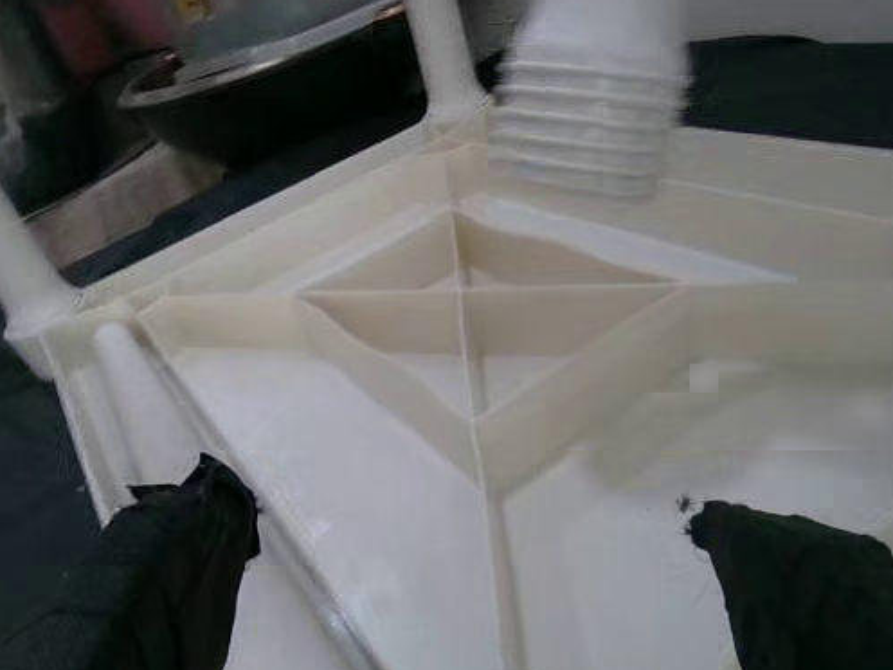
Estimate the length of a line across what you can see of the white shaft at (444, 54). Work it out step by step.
Real span ≈ 3.6 cm
Endpoints: (420, 59), (469, 49)
Apparent span = √((469 − 420)² + (59 − 49)²) = 50 px
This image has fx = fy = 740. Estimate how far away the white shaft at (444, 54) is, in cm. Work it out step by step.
Distance from the camera = focal length × real span ÷ apparent span = 740 × 3.6 ÷ 50 = 53.3 cm
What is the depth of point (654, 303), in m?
0.269
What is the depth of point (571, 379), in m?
0.252
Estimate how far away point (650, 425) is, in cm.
25.9
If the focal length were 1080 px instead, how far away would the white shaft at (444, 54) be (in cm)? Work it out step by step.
Distance from the camera = focal length × real span ÷ apparent span = 1080 × 3.6 ÷ 50 = 77.8 cm
